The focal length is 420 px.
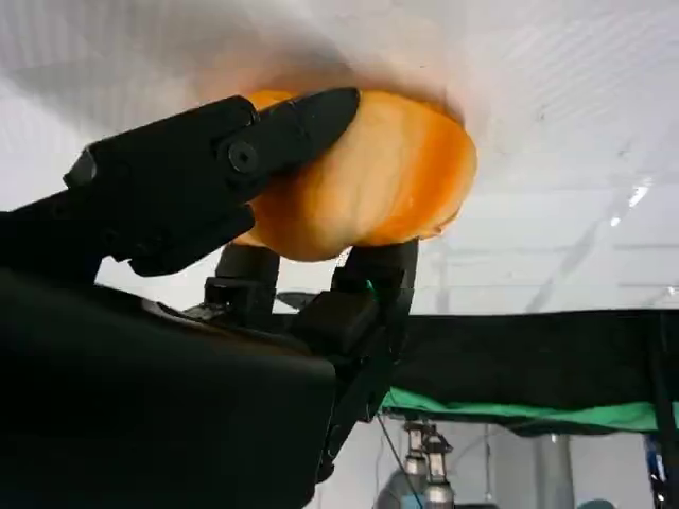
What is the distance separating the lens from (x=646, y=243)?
24.2 centimetres

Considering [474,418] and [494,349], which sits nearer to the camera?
[494,349]

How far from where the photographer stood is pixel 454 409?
77.0 centimetres

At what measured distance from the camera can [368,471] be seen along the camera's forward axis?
156.2 centimetres

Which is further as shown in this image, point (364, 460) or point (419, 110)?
point (364, 460)

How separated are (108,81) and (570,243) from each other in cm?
25.0

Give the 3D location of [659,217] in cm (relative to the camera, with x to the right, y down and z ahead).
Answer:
(16.3, -2.0, 21.0)

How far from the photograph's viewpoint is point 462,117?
0.146 m

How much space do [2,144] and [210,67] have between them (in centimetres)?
12.3

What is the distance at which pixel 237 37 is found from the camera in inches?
4.70

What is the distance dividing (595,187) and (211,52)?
0.167 meters

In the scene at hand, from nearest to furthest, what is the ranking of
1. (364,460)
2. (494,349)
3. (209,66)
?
(209,66) < (494,349) < (364,460)

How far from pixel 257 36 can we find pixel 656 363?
78.1cm

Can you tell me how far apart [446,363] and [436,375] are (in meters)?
0.030

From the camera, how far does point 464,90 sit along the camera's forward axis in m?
0.134

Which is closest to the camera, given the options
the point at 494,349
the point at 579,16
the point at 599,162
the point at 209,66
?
the point at 579,16

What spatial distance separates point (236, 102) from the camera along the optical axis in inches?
3.26

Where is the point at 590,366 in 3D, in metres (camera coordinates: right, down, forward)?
(0.423, 0.184, 0.697)

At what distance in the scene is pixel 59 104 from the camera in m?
0.154

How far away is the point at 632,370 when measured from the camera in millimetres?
675

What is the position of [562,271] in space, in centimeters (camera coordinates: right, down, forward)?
(16.4, 1.1, 30.4)

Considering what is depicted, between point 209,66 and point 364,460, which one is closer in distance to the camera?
point 209,66
